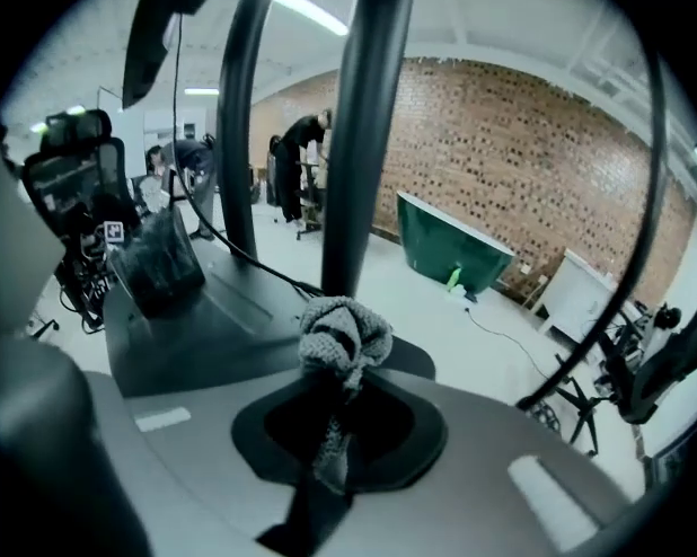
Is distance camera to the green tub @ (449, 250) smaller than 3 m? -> Yes.
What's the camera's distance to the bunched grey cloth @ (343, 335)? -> 0.09 m.
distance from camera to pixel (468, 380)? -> 0.75 m.
